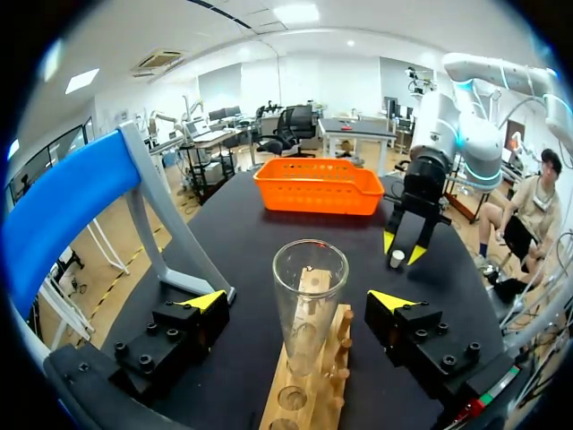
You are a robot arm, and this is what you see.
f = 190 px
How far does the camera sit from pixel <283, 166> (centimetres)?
51.8cm.

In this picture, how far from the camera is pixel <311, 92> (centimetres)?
406.3cm.

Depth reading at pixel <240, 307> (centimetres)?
25.3cm.

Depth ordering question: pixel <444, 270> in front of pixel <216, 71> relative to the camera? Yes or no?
Yes.

